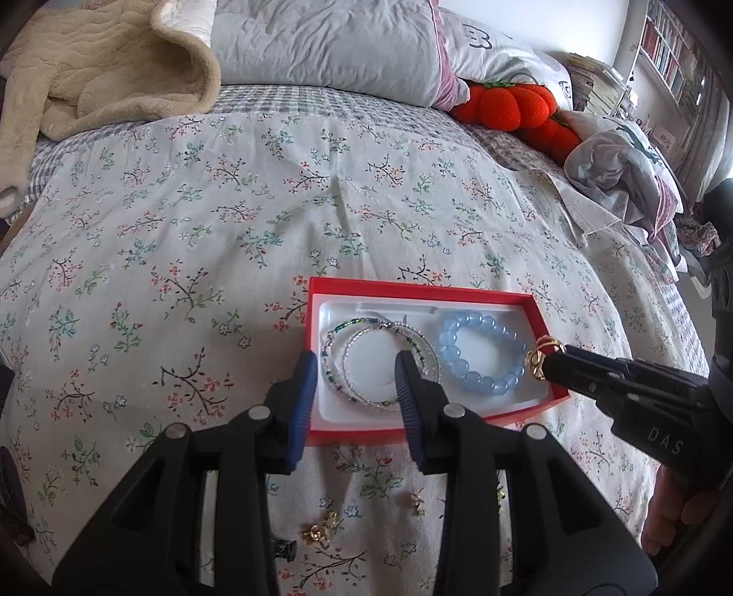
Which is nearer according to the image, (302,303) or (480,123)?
(302,303)

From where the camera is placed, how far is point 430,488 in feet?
0.480

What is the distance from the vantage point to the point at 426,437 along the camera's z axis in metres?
0.069

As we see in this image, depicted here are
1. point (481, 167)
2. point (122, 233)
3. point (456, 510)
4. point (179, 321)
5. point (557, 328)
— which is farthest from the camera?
point (481, 167)

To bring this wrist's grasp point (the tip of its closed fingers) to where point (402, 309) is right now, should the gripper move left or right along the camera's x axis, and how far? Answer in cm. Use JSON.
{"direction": "right", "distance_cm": 3.3}

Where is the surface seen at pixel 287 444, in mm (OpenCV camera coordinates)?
(-19, 44, 70)

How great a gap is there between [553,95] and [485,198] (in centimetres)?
64.7

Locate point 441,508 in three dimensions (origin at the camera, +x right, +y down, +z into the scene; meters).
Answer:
(0.058, 0.144, 0.138)

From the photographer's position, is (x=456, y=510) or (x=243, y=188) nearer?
(x=456, y=510)

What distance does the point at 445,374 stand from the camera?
0.164 m

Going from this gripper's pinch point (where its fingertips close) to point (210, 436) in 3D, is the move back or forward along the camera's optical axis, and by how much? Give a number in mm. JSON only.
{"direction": "back", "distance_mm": 62}

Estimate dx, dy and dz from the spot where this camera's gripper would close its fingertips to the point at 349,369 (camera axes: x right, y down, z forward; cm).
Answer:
(-0.2, 1.2, 2.9)

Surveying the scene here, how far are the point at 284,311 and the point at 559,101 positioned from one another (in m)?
1.026

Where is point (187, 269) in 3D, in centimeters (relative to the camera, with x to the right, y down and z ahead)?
(-14.7, -1.7, 21.8)

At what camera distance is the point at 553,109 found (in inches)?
21.94

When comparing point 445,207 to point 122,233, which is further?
point 445,207

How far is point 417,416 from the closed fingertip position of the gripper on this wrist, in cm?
5.7

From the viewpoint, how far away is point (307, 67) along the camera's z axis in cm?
48.0

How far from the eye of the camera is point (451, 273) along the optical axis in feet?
0.882

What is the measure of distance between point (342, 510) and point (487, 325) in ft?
0.530

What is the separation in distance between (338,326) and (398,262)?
0.114m

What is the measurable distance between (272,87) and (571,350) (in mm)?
695

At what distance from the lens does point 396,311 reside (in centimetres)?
18.8

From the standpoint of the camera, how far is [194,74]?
1.096 ft

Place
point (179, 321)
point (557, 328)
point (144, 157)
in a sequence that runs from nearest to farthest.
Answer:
1. point (179, 321)
2. point (557, 328)
3. point (144, 157)

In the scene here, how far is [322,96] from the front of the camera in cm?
49.0

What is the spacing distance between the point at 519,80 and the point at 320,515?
1.010 metres
